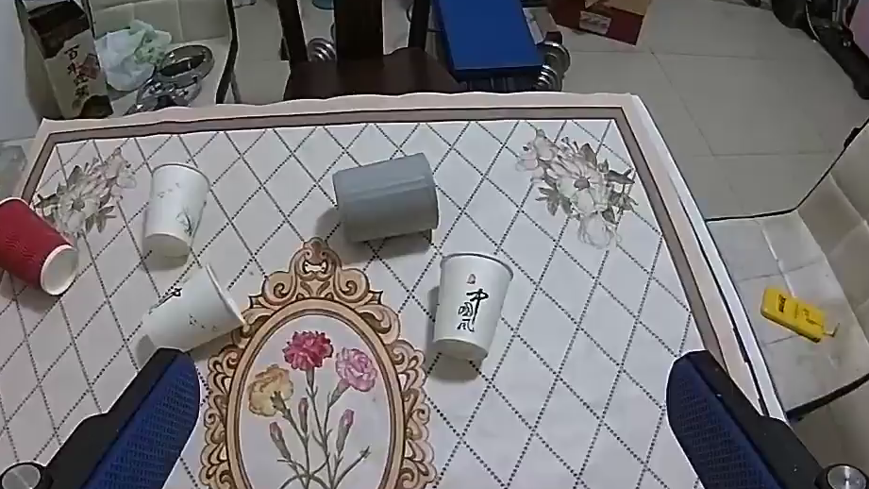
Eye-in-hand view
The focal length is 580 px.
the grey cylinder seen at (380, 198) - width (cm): 9.1
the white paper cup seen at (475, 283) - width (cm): 5.3
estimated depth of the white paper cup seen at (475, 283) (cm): 47.6
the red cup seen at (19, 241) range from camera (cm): 46.7
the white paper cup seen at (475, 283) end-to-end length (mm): 88
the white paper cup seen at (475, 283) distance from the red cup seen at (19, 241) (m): 0.447
